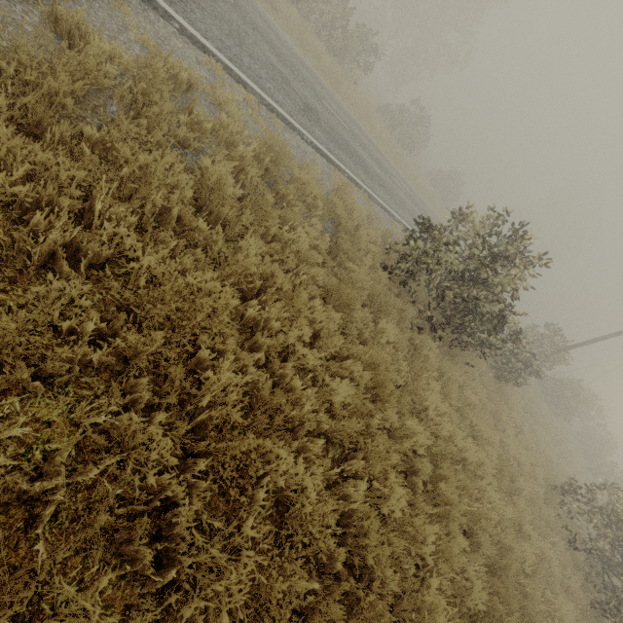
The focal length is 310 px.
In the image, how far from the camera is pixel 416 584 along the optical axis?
379cm

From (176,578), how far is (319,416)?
2.13 m

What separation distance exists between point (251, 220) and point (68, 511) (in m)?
3.90

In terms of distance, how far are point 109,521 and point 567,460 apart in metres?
22.7

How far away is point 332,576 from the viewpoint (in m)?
3.41

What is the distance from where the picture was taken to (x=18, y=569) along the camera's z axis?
1.83 metres

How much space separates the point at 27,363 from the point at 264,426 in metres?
2.05

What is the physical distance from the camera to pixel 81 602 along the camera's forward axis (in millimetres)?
1660

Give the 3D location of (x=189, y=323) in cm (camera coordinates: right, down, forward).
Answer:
(-119, 12, 303)

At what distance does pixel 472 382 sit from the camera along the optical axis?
9.88 metres

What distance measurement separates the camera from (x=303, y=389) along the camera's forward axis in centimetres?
441

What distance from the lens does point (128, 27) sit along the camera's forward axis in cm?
481

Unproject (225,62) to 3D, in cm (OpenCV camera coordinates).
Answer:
(-185, -535, 670)

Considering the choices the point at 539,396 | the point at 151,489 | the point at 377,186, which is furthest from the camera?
the point at 539,396

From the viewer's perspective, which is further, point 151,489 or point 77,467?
point 151,489

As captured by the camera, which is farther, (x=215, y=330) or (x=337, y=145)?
(x=337, y=145)

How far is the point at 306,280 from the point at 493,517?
5.46 meters

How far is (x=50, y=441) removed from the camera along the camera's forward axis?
86.0 inches

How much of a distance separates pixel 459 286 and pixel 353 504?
22.7 feet

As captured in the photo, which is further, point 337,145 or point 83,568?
point 337,145

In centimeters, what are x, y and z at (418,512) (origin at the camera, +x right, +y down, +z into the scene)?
(150, 283, 438)

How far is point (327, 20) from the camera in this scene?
17391 mm

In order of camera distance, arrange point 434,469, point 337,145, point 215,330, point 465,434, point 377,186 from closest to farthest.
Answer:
1. point 215,330
2. point 434,469
3. point 465,434
4. point 337,145
5. point 377,186
